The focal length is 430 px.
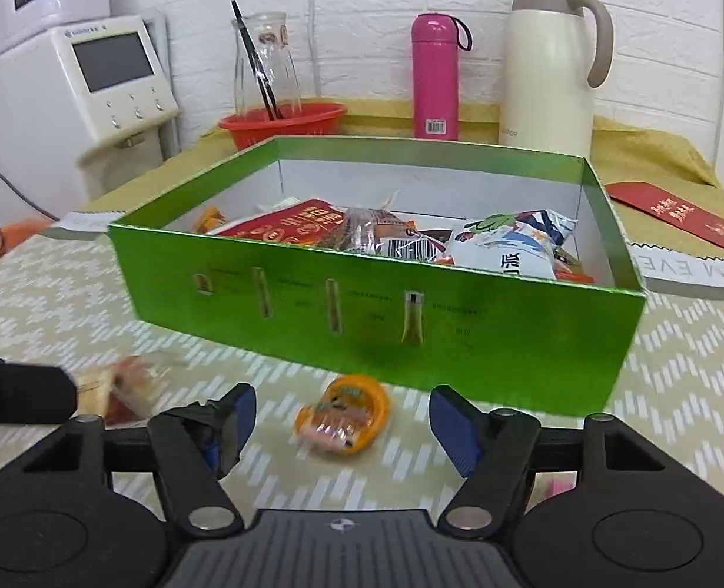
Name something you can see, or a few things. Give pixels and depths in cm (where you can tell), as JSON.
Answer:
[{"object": "small orange-wrapped snack", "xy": [346, 419], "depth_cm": 17.6}, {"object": "red envelope", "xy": [690, 222], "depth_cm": 36.6}, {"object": "pastry snack", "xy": [125, 392], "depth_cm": 17.9}, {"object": "white water dispenser", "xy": [66, 95]}]

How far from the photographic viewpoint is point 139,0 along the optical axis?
623 millimetres

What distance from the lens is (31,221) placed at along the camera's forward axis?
64.8cm

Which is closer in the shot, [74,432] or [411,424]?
[74,432]

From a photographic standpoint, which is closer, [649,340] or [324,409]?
[324,409]

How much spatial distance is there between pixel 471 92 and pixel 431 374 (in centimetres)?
54.2

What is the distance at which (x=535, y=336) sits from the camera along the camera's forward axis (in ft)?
0.545

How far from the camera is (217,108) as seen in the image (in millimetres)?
716

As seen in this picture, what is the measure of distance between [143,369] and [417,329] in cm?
14.6

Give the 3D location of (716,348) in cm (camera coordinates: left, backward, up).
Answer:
(-22.2, -20.6, -3.5)

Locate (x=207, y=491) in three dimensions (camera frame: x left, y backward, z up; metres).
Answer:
(0.024, -0.062, -0.032)

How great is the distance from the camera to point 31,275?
32.9 centimetres

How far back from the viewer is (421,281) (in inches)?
6.74

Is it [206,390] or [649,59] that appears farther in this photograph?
[649,59]

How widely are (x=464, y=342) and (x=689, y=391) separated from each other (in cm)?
13.7

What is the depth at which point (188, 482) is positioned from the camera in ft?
0.211

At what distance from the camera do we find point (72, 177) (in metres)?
0.585

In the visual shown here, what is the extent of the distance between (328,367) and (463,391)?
6.8cm
